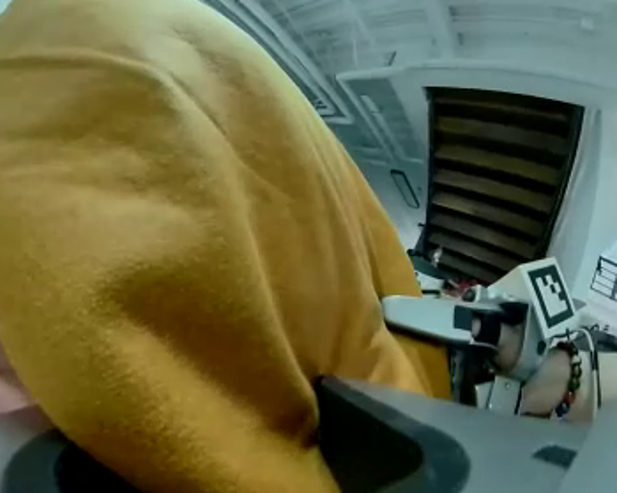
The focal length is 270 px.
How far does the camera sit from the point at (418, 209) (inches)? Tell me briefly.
The distance between the lens and the point at (418, 209) is 193.2 inches.
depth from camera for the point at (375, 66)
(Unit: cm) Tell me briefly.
The depth of the point at (375, 66) is 231.2 centimeters.
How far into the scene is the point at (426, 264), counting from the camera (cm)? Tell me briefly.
The point at (426, 264) is at a depth of 244.7 centimeters.
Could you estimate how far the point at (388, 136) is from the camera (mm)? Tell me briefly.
The range from the camera to the point at (388, 136) is 3208 millimeters.
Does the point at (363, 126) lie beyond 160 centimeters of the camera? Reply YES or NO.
YES
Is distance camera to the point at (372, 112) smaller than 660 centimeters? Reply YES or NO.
YES
